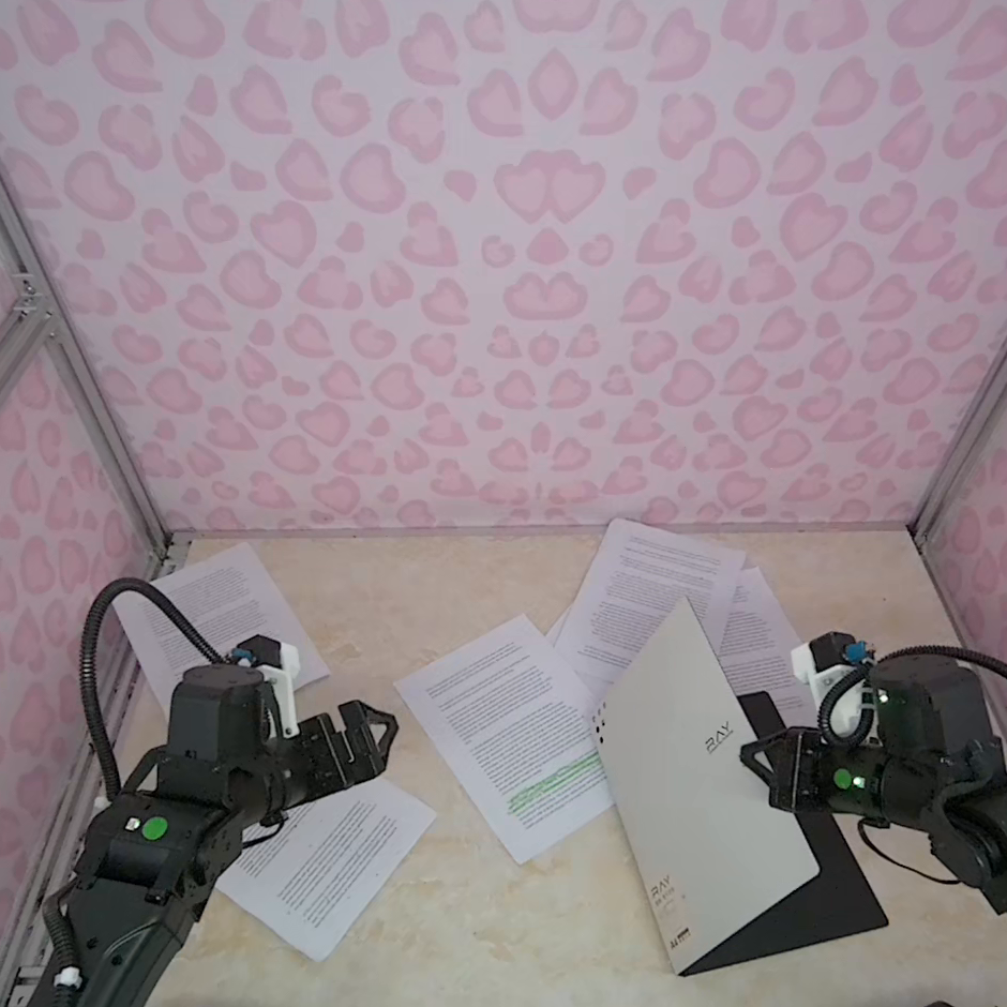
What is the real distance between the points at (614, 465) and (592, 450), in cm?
4.3
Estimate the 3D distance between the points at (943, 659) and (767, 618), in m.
0.560
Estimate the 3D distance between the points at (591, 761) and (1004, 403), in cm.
72.5
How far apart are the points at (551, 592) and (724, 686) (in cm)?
42.9
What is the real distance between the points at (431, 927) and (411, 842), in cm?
9.6
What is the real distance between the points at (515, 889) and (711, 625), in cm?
47.0
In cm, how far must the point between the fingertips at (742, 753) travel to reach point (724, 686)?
6.6
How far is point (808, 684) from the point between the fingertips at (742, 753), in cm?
10.7
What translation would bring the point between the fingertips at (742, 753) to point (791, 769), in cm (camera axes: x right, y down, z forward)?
0.5, -0.8, -10.8
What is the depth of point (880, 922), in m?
0.859
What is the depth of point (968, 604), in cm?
117.5
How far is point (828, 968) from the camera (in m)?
0.833
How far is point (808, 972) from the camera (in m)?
0.830
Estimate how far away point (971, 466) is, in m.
1.146
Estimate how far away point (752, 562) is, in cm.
118.9
